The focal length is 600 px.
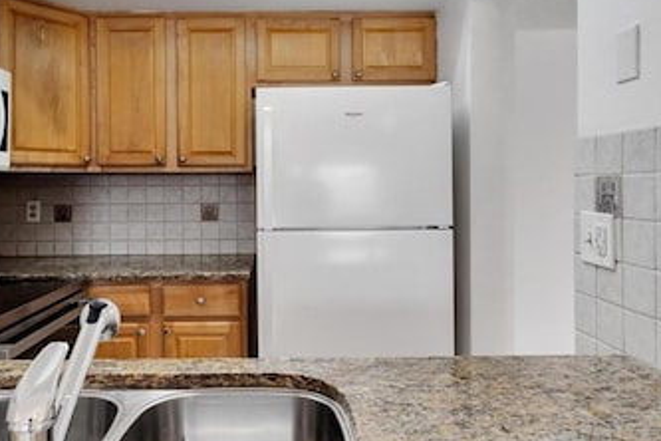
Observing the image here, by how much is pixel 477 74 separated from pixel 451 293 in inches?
33.5

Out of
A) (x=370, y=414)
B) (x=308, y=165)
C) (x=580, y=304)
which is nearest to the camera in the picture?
(x=370, y=414)

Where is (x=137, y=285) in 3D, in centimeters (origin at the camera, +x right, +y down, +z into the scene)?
(-82, 27, 250)

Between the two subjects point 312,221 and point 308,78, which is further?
point 308,78

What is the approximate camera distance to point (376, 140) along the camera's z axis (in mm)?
2300

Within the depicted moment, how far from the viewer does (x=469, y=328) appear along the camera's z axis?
7.93ft

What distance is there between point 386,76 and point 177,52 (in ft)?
3.24

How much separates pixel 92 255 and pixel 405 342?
66.2 inches

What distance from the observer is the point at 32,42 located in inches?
97.4

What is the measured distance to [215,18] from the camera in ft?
9.07

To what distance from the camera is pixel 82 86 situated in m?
2.69

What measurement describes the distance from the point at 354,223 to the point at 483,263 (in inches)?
21.2

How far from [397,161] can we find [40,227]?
188 cm

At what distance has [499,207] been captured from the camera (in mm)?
2402

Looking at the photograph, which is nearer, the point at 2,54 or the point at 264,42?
the point at 2,54

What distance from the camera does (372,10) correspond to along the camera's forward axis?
2.78 metres

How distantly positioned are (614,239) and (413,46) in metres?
1.74

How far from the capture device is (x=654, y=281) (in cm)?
119

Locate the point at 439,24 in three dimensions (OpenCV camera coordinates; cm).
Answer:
(50, -91, 277)

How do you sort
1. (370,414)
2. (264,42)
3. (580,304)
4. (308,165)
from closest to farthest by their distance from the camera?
(370,414) < (580,304) < (308,165) < (264,42)

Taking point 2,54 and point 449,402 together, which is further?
point 2,54

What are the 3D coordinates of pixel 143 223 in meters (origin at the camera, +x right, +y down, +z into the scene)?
(-0.96, 0.01, 3.04)

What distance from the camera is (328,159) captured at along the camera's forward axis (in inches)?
90.0
